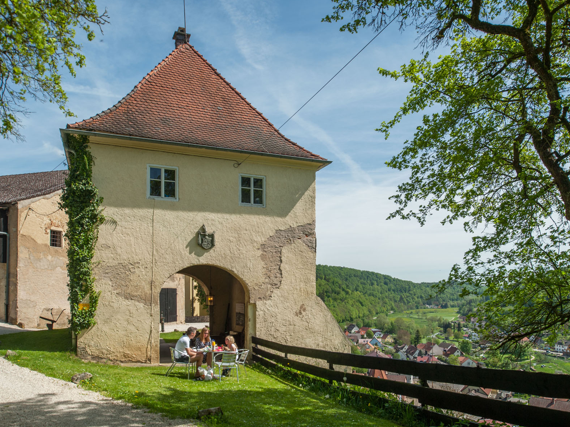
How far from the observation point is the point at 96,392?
8074 millimetres

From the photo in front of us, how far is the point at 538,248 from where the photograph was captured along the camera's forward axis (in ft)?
25.9

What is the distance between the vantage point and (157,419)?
21.4 feet

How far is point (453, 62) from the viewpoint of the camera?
1104 cm

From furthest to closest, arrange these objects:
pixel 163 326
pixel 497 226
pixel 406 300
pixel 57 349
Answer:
pixel 406 300 > pixel 163 326 > pixel 57 349 > pixel 497 226

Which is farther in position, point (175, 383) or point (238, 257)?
point (238, 257)

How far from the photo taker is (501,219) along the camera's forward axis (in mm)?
8147

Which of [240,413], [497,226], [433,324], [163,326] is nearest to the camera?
[240,413]

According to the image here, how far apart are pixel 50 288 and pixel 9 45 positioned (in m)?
19.7

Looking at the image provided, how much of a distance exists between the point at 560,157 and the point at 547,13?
2737mm

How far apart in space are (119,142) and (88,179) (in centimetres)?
136

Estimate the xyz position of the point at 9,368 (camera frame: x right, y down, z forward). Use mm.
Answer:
(-6036, 3403, 9917)

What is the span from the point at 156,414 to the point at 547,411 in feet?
17.6

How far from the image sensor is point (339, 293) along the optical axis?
112 feet

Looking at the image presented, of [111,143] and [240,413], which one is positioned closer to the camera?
[240,413]

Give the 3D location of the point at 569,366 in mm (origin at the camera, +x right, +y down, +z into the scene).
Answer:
(7836, 4216, 11991)

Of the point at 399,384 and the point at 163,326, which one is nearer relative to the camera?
the point at 399,384

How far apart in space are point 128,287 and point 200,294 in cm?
911

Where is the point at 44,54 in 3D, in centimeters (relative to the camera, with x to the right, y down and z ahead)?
(-302, -199, 567)

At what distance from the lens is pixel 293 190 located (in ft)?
50.7

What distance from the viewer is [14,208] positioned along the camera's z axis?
21.1 meters

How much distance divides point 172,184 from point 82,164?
252 cm

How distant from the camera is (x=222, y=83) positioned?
54.5 ft
